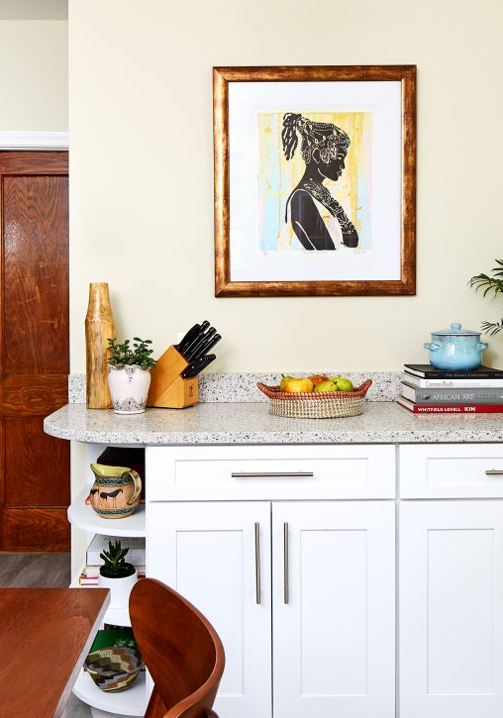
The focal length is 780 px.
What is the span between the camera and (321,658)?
218 cm

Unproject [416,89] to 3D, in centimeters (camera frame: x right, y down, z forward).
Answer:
(58, -95, 274)

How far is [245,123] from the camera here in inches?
107

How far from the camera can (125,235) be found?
275 cm

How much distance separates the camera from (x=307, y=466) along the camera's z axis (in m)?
2.16

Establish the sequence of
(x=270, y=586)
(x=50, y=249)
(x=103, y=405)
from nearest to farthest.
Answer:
(x=270, y=586), (x=103, y=405), (x=50, y=249)

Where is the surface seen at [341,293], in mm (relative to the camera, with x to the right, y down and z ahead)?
(316, -231, 2758)

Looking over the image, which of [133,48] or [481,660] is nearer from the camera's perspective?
[481,660]

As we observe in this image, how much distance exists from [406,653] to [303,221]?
1.43 m

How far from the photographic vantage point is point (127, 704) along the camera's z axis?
2.23 m

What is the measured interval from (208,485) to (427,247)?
1222 millimetres

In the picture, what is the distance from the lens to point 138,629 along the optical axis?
3.61 feet

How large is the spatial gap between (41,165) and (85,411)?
1.82 m

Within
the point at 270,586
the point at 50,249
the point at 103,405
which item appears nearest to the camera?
the point at 270,586

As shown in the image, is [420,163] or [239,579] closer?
[239,579]

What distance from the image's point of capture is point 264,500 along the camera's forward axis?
2164mm

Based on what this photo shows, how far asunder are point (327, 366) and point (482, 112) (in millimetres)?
1055

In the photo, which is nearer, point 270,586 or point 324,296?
point 270,586

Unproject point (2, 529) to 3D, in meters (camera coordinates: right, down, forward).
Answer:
(-1.28, 0.87, 4.02)

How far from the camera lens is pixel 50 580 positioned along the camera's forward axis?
3.57m

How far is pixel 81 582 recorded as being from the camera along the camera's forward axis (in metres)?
2.33

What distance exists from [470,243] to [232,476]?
1274 mm

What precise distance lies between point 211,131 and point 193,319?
668 mm
